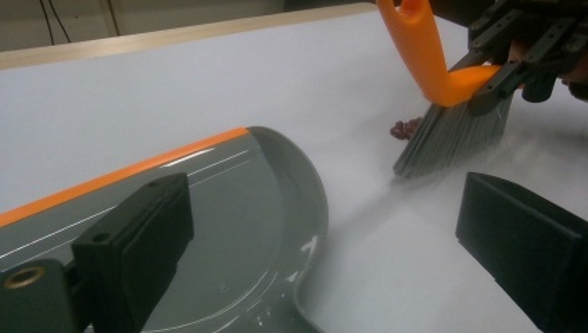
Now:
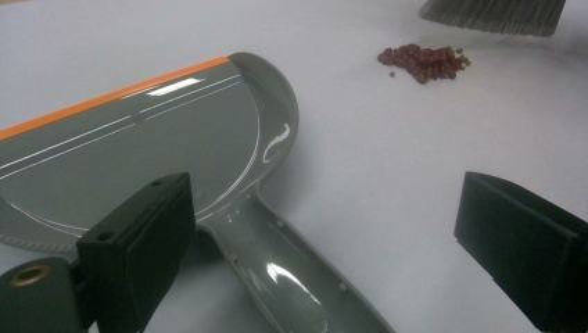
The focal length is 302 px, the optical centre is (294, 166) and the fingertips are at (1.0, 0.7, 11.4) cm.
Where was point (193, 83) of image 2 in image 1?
[211, 155]
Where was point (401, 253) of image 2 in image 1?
out of view
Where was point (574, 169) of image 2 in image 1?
out of view
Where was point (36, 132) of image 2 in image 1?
[45, 215]
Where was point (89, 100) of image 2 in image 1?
[103, 176]
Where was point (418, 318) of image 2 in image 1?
out of view
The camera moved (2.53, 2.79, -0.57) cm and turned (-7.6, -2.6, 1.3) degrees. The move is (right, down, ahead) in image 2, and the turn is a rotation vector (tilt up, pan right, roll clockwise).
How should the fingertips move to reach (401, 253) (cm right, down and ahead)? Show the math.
Same point in image 1: out of view, so can't triangulate
Estimated depth ≈ 15.6 cm
Right of the camera = (x - centre x) · depth / focal length = (401 - 294) · 15.6 / 302 = 5.5 cm
Down from the camera = (y - centre y) · depth / focal length = (253 - 166) · 15.6 / 302 = 4.5 cm
Offset = (right, down, depth) - fingertips = (5.5, 4.5, 15.6) - (1.0, 0.7, 11.4) = (4.5, 3.8, 4.2) cm
Is that point where the fingertips would close? no
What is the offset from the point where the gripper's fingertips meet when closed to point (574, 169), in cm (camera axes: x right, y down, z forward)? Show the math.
Same point in image 1: out of view, so can't triangulate
Estimated depth ≈ 20.4 cm
Right of the camera ≈ 19.1 cm
Down from the camera ≈ 0.2 cm
Offset = (right, down, depth) - fingertips = (19.1, 0.2, 20.4) - (1.0, 0.7, 11.4) = (18.1, -0.5, 9.0) cm
Is that point where the fingertips would close? no
